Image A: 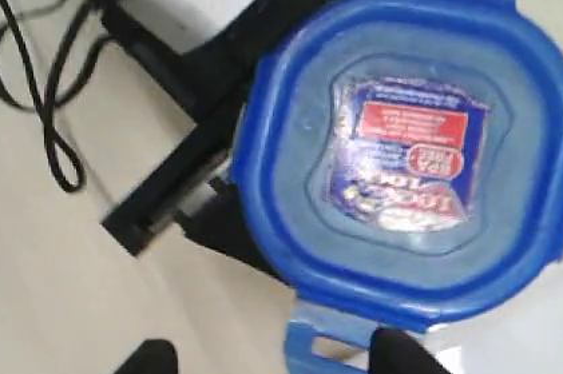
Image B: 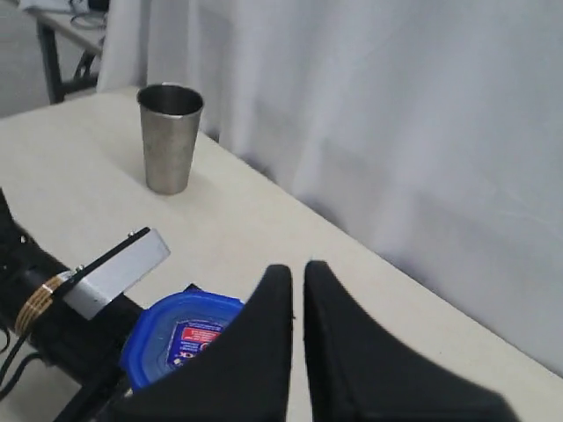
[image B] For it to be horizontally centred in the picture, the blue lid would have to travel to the right.
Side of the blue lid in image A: right.
